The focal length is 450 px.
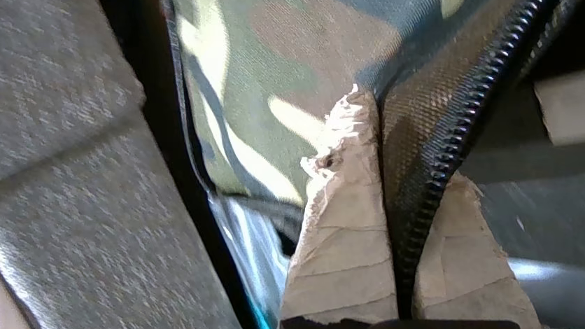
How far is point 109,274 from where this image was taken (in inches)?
23.67

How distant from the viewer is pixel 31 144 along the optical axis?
1.701ft

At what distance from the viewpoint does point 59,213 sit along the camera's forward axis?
56.5cm

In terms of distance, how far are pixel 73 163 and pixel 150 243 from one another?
14.4 cm

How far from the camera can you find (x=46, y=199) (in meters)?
0.556

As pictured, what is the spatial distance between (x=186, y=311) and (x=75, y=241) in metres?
0.182

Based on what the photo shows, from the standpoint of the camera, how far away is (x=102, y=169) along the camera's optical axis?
0.593 meters

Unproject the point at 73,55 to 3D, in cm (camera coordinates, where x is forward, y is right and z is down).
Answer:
(53.9, -25.1, -12.7)

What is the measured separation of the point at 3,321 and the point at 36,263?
0.066 metres

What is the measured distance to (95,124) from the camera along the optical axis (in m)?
0.559

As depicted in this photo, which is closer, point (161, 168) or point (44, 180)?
point (44, 180)

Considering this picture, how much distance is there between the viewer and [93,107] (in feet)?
1.820

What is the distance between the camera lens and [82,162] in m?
0.579

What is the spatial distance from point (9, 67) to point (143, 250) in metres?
0.271

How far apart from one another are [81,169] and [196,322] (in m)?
0.267

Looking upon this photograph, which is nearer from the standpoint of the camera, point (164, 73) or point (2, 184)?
point (2, 184)

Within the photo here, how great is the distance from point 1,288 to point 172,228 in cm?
19.6

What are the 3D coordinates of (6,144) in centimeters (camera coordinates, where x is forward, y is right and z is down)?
(50.4, -29.8, -2.2)

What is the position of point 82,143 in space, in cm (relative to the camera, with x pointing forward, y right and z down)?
(57.9, -25.5, -2.7)

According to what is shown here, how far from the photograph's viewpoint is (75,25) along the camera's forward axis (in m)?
0.539
